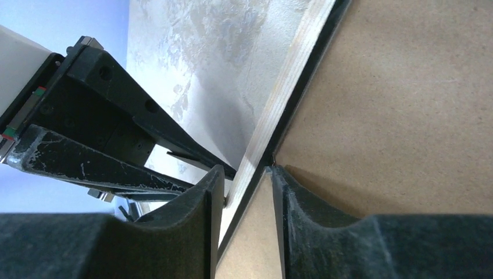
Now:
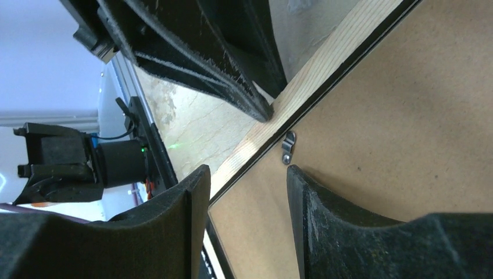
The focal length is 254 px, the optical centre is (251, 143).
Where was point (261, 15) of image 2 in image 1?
moved
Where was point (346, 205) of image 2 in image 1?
on the gripper
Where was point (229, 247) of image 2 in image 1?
out of view
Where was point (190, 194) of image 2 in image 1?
on the gripper
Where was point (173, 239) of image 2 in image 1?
on the gripper
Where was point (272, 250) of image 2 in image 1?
out of view
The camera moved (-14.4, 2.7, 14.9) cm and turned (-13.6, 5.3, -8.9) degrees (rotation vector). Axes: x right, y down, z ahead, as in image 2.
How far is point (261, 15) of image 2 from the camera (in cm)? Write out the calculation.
Match in image 1: it moved, so can't triangulate
Depth by eye ≈ 11.7 cm
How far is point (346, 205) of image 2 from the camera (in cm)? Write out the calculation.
Match in image 1: it moves with the camera, so can't triangulate
Depth by eye ≈ 8.5 cm
